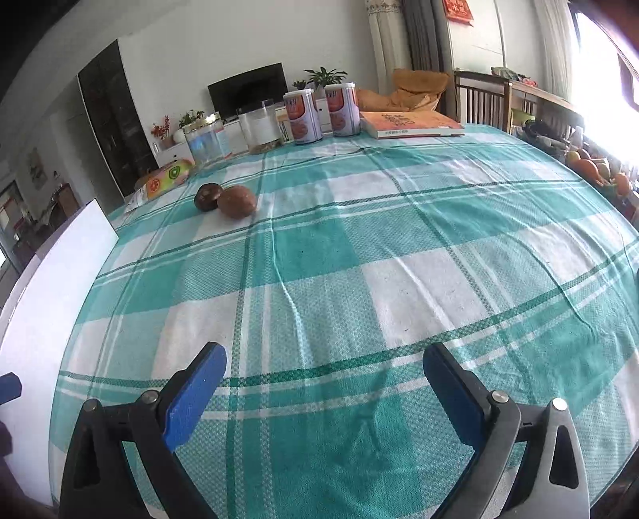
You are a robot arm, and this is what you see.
1. From the viewpoint of this shot, is the spot at (x=143, y=150) under 98 centimetres away? Reply YES or NO.
NO
2. Report the depth value at the worktop at (x=399, y=280).
17.3 centimetres
3. Can you tell me which is farther away, the spot at (x=161, y=239) or the spot at (x=389, y=304)?
The spot at (x=161, y=239)
4. Give the depth of the spot at (x=472, y=214) relative to the camera.
21.4 centimetres
5. How far away does the spot at (x=357, y=480) sit from the point where this was shot?
8.8 centimetres
6. Depth estimate for the spot at (x=297, y=373), please.
13.6 centimetres
7. At what distance from the camera does the spot at (x=481, y=161) appear?
30.2 centimetres
